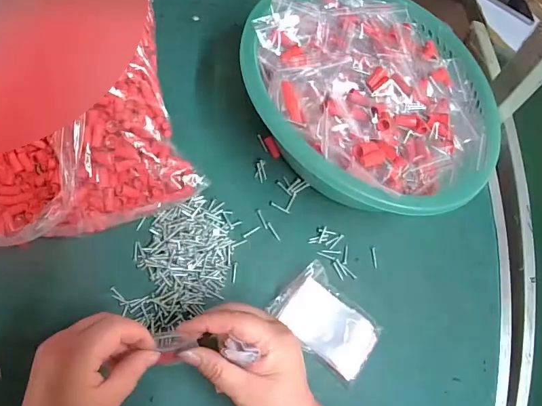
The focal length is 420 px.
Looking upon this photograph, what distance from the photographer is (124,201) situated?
14.72 inches

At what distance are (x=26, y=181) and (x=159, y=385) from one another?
0.791ft

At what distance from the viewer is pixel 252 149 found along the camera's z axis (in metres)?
0.44

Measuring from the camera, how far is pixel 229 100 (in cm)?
45.6

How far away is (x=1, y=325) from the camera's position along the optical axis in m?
0.33

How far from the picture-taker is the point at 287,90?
374 mm

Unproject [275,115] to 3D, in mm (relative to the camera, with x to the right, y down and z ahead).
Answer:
(7, -72, 347)

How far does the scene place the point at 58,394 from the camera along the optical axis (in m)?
0.21

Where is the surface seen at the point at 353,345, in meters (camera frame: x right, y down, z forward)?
(0.084, 0.128, 0.375)

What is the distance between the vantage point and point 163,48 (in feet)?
1.60

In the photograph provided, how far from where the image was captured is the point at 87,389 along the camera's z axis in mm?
219

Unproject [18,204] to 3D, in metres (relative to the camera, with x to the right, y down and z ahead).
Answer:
(-0.246, -0.003, 0.357)

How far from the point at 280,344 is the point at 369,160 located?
0.17m

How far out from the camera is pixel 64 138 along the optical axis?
0.34 metres
